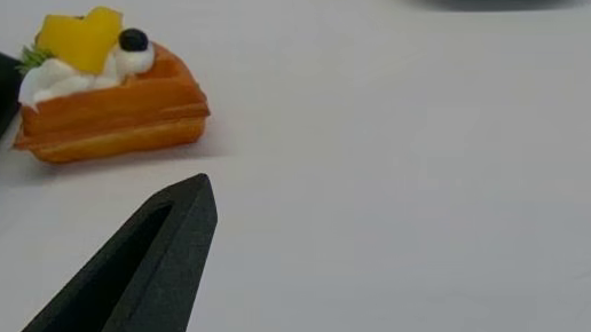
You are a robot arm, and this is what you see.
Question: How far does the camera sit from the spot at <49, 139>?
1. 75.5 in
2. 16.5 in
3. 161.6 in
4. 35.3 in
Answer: 2.

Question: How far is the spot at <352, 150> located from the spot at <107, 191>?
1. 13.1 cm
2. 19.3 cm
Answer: 1.

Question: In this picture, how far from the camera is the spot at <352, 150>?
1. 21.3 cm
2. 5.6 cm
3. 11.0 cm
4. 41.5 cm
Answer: 4.

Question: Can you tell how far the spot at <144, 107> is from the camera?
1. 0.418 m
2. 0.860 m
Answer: 1.

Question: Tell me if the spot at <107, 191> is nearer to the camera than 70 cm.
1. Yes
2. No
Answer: 1.

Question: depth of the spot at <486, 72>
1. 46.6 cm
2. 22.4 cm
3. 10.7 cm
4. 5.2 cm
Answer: 1.

